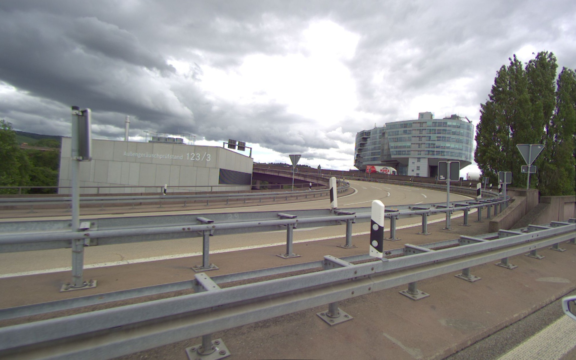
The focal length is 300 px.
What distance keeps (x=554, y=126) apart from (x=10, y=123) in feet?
253

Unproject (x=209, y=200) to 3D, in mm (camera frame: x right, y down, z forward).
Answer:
(-5041, 1090, 18419)

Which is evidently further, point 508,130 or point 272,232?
point 508,130

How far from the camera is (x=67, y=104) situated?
297cm

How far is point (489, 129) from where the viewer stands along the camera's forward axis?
3179cm

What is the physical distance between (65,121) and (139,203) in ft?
46.4

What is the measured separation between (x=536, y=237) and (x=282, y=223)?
4418 millimetres

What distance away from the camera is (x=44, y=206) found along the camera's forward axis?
13.8 m

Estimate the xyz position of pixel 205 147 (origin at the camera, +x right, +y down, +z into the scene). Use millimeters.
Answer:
(-16150, -6373, 56082)

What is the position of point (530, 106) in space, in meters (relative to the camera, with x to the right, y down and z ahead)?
(24.94, -7.51, 30.62)

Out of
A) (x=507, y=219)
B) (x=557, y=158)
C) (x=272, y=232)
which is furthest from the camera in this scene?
(x=557, y=158)

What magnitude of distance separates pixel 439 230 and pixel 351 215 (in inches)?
120

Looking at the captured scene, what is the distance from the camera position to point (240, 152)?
68109mm

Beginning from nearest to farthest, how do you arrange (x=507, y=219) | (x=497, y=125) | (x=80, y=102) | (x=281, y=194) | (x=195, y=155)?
(x=80, y=102)
(x=507, y=219)
(x=281, y=194)
(x=497, y=125)
(x=195, y=155)

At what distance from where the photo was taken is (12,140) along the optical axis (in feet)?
158

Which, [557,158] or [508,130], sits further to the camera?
[557,158]

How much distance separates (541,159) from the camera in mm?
34469

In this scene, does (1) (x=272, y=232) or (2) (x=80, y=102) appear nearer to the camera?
(2) (x=80, y=102)

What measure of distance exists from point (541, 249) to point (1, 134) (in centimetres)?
6584

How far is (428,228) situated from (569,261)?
2582mm

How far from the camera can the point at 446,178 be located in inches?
309

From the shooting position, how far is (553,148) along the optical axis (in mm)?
34903

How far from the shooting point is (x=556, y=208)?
9439 millimetres
